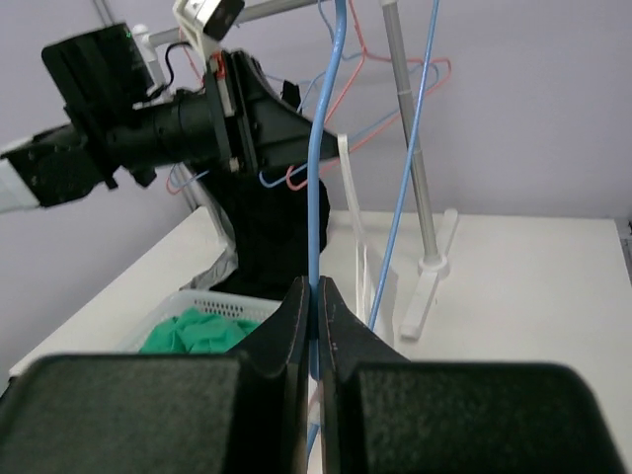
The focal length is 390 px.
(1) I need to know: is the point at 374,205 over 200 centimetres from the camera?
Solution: No.
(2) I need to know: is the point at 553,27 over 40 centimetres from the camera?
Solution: Yes.
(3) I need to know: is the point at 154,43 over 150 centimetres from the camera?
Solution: No.
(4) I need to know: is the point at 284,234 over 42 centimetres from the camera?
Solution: Yes.
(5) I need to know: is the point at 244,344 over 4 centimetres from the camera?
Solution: Yes.
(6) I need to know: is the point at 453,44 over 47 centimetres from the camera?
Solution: Yes.
